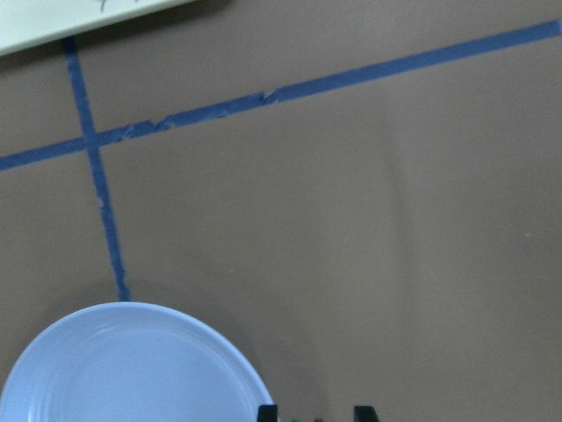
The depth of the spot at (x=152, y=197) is 28.5cm.
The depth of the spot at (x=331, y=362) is 27.3cm.
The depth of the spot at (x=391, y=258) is 26.7cm.
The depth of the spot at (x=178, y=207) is 28.3cm.
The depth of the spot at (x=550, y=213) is 25.5cm.
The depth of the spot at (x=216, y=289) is 28.1cm.
